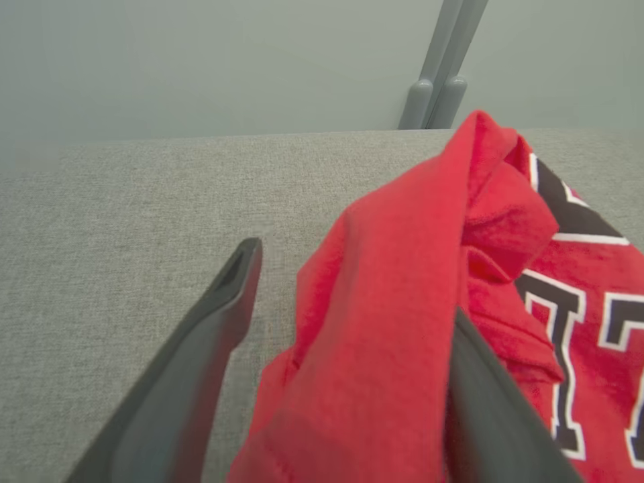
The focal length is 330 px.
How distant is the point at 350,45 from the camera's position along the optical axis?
0.459 meters

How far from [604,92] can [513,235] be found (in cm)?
70.6

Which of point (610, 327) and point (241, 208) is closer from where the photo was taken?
point (610, 327)

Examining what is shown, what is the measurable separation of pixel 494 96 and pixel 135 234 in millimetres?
615

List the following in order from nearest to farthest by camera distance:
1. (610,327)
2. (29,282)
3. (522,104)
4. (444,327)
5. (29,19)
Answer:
(444,327), (610,327), (29,282), (29,19), (522,104)

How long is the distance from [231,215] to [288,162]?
6.2 centimetres

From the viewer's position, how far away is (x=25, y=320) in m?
0.147

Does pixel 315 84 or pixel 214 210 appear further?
pixel 315 84

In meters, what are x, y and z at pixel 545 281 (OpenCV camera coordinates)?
(0.085, 0.015, 0.126)

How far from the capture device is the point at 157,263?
169 millimetres

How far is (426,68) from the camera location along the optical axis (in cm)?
50.4

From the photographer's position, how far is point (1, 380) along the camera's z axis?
0.434ft

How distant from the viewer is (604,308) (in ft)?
0.390

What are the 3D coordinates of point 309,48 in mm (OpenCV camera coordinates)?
(-18, -275, 454)

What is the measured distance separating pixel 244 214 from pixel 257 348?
8.1 cm

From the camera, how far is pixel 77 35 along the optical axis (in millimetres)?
395

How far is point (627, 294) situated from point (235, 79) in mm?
507

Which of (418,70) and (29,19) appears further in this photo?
(418,70)

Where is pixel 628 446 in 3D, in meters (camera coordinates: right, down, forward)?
(0.107, 0.072, 0.112)

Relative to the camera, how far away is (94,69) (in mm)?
435

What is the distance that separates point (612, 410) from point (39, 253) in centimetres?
26.6

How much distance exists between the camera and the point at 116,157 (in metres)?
0.219

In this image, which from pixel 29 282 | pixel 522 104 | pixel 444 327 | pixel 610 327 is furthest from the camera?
pixel 522 104
